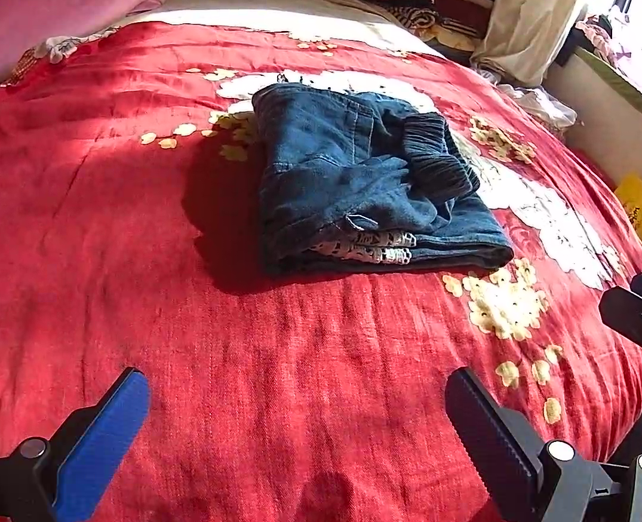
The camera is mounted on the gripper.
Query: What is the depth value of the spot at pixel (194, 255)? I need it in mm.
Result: 207 mm
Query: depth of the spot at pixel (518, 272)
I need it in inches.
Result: 10.5 in
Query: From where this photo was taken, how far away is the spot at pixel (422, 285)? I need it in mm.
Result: 228 mm
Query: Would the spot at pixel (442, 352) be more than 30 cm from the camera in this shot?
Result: No
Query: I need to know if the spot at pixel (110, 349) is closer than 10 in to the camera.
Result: Yes
